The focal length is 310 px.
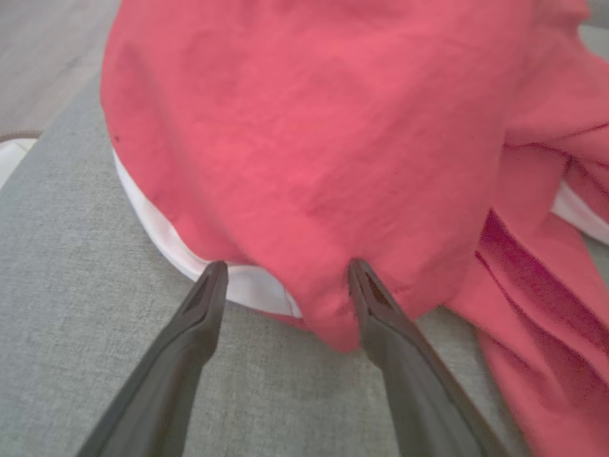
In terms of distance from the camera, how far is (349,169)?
0.10 meters

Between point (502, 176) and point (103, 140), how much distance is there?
0.673 feet

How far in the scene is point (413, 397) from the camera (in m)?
0.06

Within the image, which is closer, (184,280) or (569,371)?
(569,371)

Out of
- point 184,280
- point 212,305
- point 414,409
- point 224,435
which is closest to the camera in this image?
point 414,409

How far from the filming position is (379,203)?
0.318 ft

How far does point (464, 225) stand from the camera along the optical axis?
101 millimetres

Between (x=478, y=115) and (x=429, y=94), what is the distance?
16mm

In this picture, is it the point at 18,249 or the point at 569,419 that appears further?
the point at 18,249

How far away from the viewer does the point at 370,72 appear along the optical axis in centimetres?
9.6

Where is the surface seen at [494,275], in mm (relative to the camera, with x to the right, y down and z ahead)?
(69, 17, 115)

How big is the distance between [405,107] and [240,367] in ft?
0.34

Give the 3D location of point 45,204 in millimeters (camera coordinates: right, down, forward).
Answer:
(-139, -13, 157)

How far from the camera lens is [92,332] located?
0.393 feet

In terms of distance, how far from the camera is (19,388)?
0.11 meters

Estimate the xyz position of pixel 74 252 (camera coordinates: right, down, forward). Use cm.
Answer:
(-10.9, 1.1, 13.9)

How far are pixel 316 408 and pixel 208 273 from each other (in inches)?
2.44

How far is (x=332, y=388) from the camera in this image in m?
0.11

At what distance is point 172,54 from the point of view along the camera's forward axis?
95mm

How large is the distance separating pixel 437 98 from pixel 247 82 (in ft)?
0.19

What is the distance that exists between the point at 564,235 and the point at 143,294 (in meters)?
0.17

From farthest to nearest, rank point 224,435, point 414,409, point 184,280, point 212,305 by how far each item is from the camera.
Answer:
point 184,280 → point 224,435 → point 212,305 → point 414,409

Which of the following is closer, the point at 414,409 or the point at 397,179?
the point at 414,409
